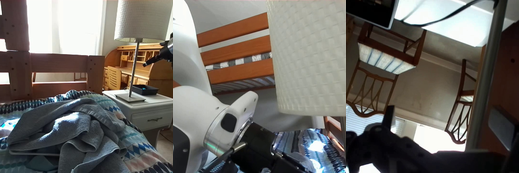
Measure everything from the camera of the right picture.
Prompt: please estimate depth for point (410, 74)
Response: About 182.0 cm

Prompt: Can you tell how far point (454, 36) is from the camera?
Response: About 49.0 cm

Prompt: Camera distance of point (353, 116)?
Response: About 162.2 cm

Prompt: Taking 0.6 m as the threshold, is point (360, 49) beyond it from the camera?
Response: Yes

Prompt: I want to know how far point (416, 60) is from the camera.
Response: About 134.5 cm

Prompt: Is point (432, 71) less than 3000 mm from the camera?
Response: Yes

